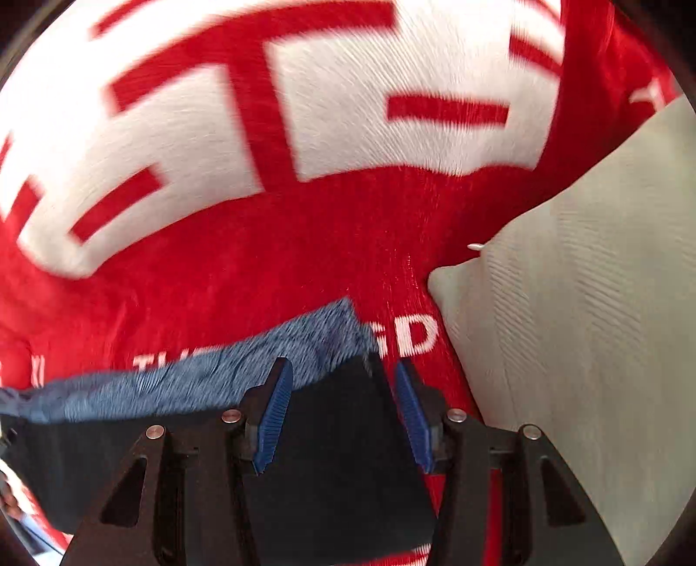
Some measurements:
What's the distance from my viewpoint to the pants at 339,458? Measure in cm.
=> 14.6 cm.
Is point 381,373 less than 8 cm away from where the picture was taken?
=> No.
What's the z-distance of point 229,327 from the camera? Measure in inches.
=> 7.3 in.
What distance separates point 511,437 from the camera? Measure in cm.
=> 6.5 cm.
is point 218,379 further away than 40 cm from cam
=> No.
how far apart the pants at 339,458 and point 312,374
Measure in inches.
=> 2.3 in.
